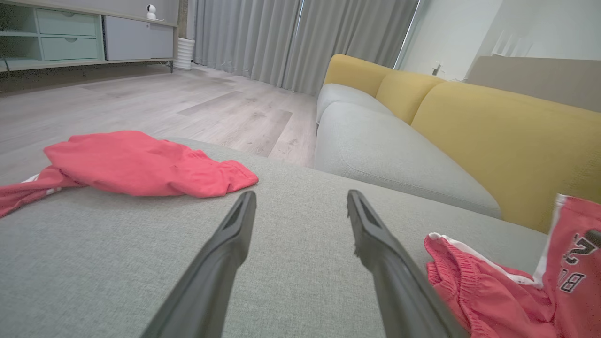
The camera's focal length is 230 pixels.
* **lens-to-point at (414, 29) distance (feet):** 10
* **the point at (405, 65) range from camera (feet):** 10
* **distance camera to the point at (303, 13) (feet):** 11
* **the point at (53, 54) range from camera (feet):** 4
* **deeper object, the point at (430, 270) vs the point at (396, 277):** point at (430, 270)
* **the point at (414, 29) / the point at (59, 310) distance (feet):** 13
